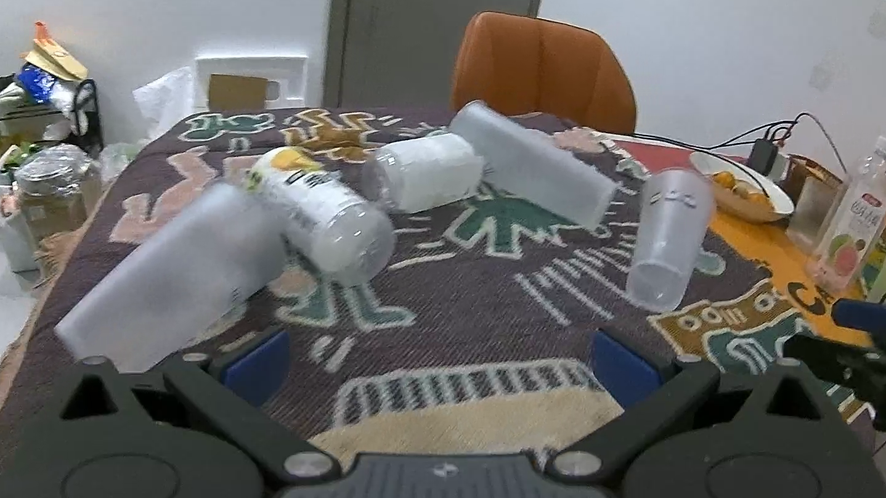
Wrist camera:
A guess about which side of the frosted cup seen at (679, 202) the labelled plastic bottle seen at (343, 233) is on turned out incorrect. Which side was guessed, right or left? right
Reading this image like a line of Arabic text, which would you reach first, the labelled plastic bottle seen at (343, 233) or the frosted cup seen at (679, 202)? the frosted cup
